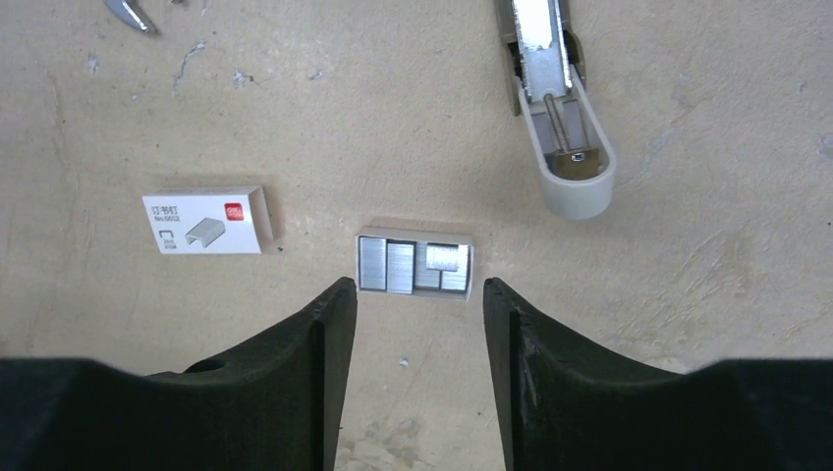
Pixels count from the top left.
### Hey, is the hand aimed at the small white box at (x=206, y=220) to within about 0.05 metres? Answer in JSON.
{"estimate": false}

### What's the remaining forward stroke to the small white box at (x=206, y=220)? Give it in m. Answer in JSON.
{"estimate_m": 0.052}

